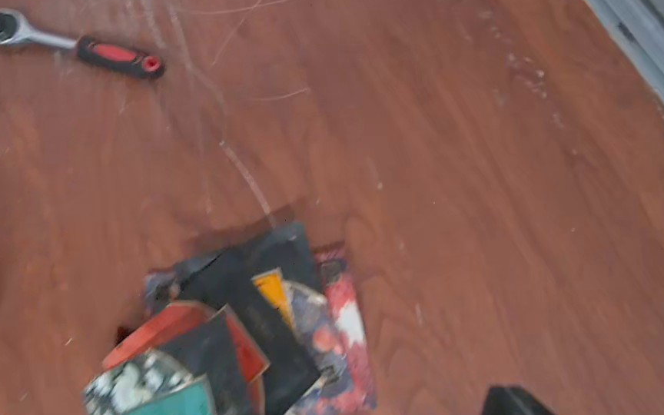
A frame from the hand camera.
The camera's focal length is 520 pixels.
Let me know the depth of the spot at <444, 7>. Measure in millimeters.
353 mm

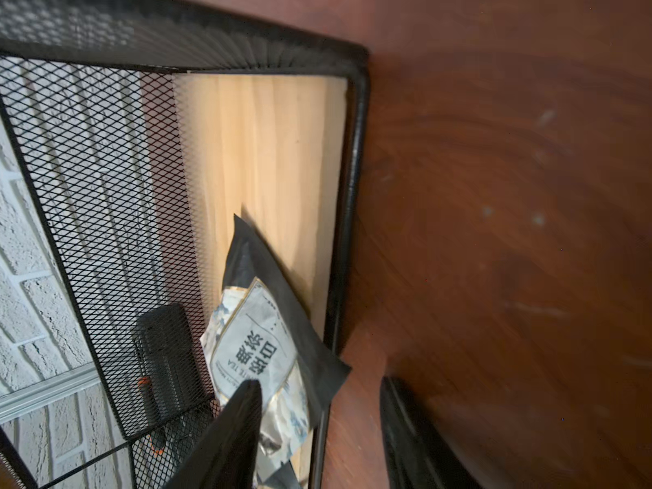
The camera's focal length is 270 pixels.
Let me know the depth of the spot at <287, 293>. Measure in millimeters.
104 mm

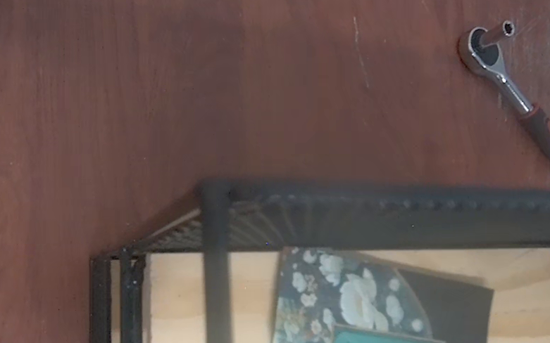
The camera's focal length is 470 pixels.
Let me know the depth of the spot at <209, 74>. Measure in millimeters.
337 mm

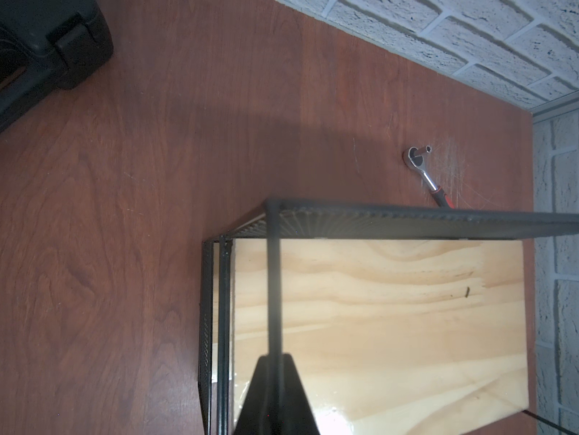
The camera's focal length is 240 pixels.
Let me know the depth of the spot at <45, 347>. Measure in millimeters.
230 mm

